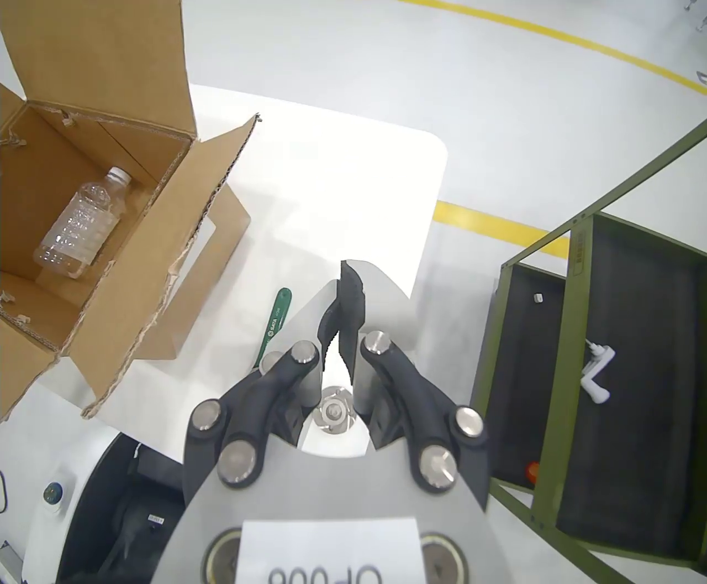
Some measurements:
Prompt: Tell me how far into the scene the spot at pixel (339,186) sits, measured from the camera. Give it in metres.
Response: Approx. 0.429 m.

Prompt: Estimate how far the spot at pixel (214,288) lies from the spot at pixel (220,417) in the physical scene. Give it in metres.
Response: Approx. 0.357 m.

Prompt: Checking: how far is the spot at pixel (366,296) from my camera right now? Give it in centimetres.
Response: Approx. 10.3 cm.

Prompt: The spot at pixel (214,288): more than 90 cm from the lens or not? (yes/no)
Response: No.

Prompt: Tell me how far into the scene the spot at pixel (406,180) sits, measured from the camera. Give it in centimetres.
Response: Approx. 42.8 cm.

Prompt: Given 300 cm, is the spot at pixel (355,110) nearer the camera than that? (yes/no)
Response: Yes.

